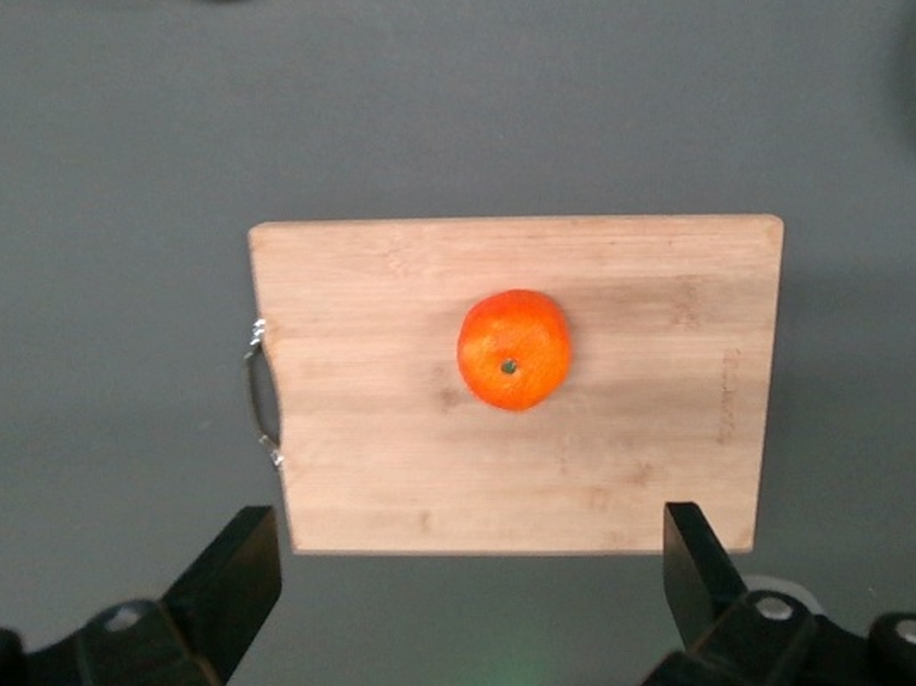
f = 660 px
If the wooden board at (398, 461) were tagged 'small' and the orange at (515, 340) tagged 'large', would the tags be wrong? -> yes
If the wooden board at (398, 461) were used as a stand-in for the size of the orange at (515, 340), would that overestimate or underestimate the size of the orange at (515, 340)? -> overestimate
